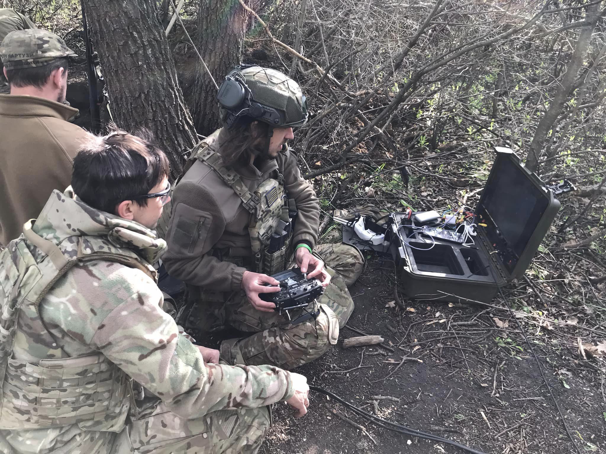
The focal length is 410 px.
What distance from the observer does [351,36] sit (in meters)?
4.81

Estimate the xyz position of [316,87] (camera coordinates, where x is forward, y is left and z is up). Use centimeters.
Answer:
(471, -16, 159)

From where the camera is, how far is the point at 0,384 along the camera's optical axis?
1.73 m

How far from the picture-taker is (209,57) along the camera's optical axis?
16.1 ft

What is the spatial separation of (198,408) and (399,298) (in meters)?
2.38

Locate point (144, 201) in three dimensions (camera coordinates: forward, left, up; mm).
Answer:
(1787, 685, 109)

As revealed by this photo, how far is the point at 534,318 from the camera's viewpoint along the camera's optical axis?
144 inches

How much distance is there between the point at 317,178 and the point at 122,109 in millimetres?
2423

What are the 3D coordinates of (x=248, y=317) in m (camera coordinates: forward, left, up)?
(2.98, 0.39, -0.65)

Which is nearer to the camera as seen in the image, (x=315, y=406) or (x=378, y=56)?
(x=315, y=406)

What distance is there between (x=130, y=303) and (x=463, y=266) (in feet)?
9.76

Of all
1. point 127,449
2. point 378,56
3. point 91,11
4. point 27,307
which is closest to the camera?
point 27,307

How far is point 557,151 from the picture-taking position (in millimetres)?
4402

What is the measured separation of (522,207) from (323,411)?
89.0 inches

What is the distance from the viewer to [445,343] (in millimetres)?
3432

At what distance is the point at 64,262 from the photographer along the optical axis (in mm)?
1577

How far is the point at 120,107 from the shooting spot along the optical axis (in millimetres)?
3695

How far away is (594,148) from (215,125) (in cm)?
433

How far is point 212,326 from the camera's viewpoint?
3.12 metres

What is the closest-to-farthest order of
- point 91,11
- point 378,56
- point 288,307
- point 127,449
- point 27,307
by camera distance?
point 27,307 → point 127,449 → point 288,307 → point 91,11 → point 378,56

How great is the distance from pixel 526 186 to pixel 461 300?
1117mm

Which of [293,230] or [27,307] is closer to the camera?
[27,307]

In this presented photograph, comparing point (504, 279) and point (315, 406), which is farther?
point (504, 279)
